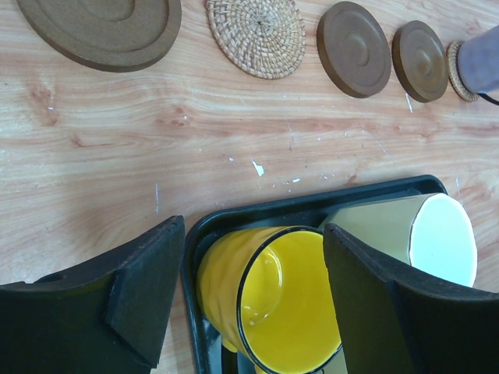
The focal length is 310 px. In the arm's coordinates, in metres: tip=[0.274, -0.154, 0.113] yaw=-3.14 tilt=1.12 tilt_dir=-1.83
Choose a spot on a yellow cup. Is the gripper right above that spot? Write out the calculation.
Yellow cup: at (263, 291)
Where the gripper would land: (198, 232)
Error right in the picture ≈ 0.062 m
Error up in the picture ≈ -0.046 m
Picture right, in the arm's axes = (cos(yaw), sin(yaw)) = (cos(-3.14), sin(-3.14)) = (-1.000, -0.002)
Picture up, in the arm's axes = (-sin(yaw), cos(yaw)) = (0.002, -1.000)
Move = error right * picture right + error up * picture up = 0.062 * (-1.000, -0.002) + (-0.046) * (0.002, -1.000) = (-0.062, 0.046) m
New position = tip + move = (0.274, -0.154) + (-0.062, 0.046) = (0.212, -0.108) m
Length of the move = sqrt((-0.062)^2 + 0.046^2) = 0.077 m
Lined up (within 0.02 m)? 0.077 >= 0.02, so no
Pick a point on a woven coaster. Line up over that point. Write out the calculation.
Woven coaster: at (259, 33)
Where the gripper would land: (198, 232)
Error right in the picture ≈ 0.048 m
Error up in the picture ≈ 0.187 m
Picture right, in the arm's axes = (cos(yaw), sin(yaw)) = (cos(-3.14), sin(-3.14)) = (-1.000, -0.002)
Picture up, in the arm's axes = (-sin(yaw), cos(yaw)) = (0.002, -1.000)
Move = error right * picture right + error up * picture up = 0.048 * (-1.000, -0.002) + 0.187 * (0.002, -1.000) = (-0.048, -0.187) m
New position = tip + move = (0.274, -0.154) + (-0.048, -0.187) = (0.226, -0.341) m
Length of the move = sqrt((-0.048)^2 + (-0.187)^2) = 0.193 m
Lined up before the move (within 0.02 m)? 0.193 >= 0.02, so no
